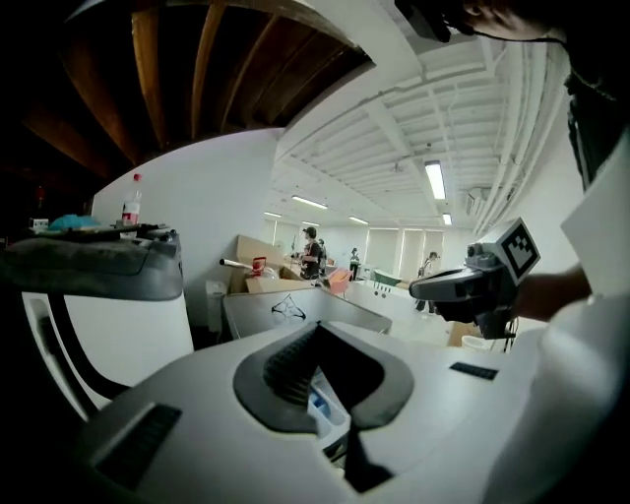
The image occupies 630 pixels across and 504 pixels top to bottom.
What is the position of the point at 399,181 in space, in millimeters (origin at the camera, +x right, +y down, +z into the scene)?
(1723, -1454, 2667)

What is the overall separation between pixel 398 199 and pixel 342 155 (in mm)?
2242

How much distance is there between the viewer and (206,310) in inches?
52.76

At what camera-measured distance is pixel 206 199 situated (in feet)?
3.96

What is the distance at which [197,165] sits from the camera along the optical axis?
3.506 feet

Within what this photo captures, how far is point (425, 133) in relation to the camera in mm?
1263

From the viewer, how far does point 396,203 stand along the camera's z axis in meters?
3.88

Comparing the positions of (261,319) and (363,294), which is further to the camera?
(363,294)

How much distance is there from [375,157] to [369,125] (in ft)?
2.43

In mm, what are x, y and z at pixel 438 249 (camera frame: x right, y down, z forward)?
(4595, -94, 4641)

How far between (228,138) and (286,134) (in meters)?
0.67

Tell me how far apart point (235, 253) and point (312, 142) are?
193.0cm

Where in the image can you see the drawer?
(324,406)

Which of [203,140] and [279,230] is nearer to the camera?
[203,140]

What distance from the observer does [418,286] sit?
0.18 m

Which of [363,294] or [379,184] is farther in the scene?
[363,294]

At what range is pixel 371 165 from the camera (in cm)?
234.1

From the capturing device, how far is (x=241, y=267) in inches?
39.17
